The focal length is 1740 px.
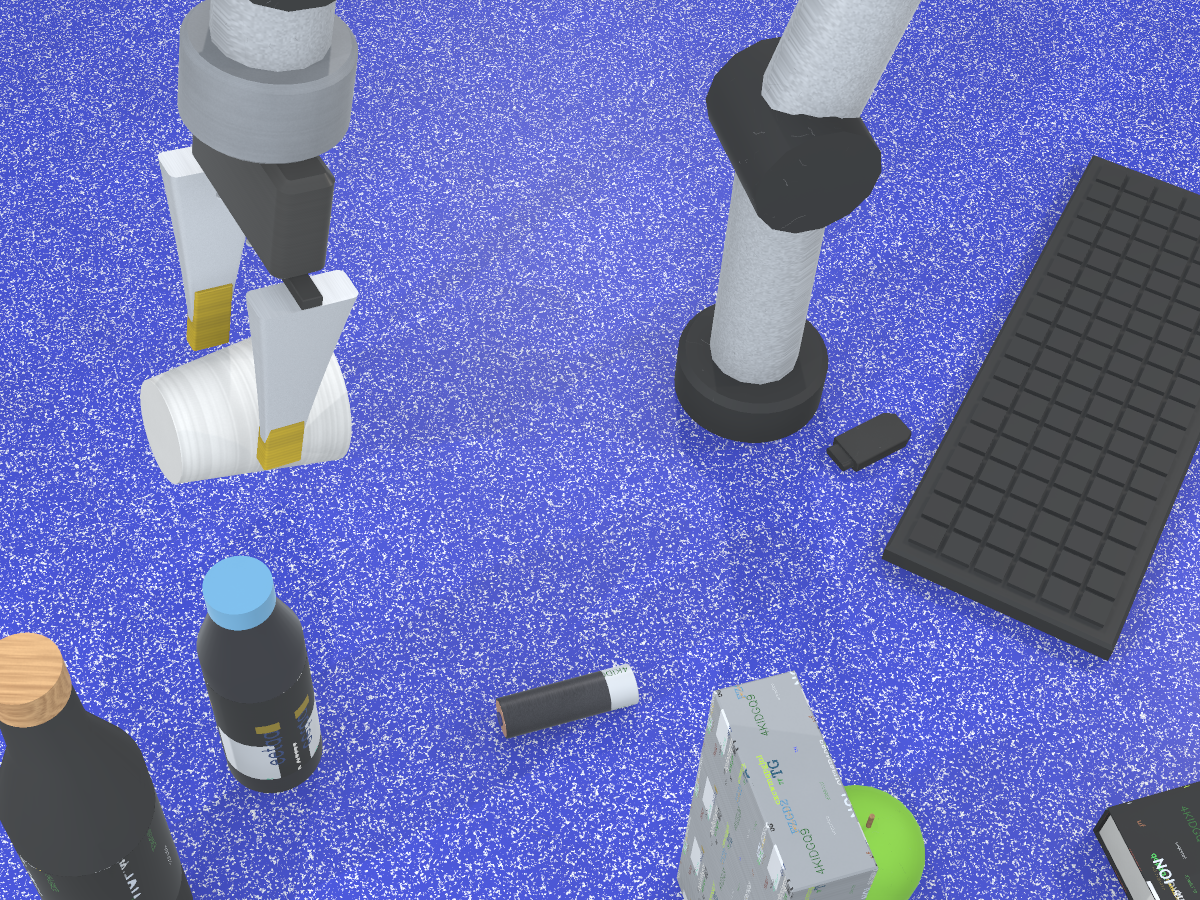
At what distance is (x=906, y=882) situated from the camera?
2.615 ft

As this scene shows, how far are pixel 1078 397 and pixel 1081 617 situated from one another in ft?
0.494

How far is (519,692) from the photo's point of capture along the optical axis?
2.873 ft

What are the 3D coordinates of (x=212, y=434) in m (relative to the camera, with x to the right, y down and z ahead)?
(-0.192, -0.008, 0.863)

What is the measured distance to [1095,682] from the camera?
3.000ft

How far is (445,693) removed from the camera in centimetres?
89.3

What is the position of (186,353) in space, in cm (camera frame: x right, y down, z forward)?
(-24.3, -5.7, 102.1)

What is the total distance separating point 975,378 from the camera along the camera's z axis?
3.348 feet

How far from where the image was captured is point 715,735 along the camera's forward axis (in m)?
0.704

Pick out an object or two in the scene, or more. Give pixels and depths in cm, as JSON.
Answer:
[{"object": "battery", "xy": [567, 701], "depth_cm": 87.1}, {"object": "plug", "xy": [869, 442], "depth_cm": 99.3}]

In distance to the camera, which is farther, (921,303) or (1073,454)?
(921,303)

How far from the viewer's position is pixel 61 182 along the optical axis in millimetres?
1101

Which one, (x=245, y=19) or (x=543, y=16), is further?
(x=543, y=16)

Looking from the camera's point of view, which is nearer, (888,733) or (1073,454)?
(888,733)

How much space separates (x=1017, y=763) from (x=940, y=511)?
14.7cm

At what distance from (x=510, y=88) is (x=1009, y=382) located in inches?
15.56

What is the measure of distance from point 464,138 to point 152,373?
26.8 centimetres

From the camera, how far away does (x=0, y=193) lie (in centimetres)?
109.3
